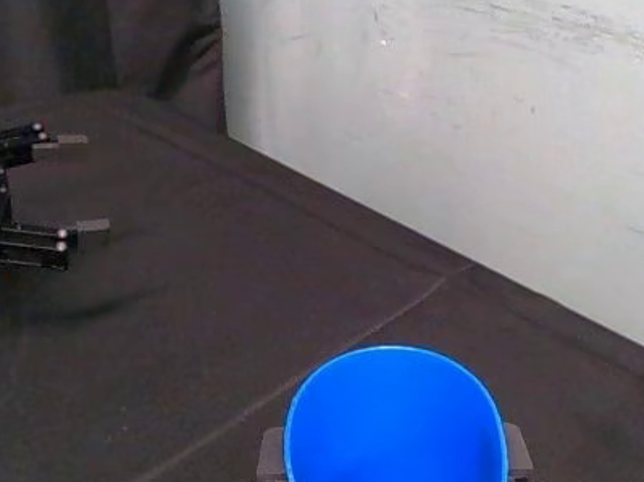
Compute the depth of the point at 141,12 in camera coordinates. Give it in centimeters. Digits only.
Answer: 88.5
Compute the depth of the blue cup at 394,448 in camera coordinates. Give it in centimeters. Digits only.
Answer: 18.7
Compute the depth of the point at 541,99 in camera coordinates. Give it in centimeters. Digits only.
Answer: 71.9
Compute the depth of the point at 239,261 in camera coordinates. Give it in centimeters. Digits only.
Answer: 51.7
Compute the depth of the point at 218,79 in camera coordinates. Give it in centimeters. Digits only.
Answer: 100.0
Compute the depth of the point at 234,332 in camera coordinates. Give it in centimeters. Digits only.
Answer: 44.0
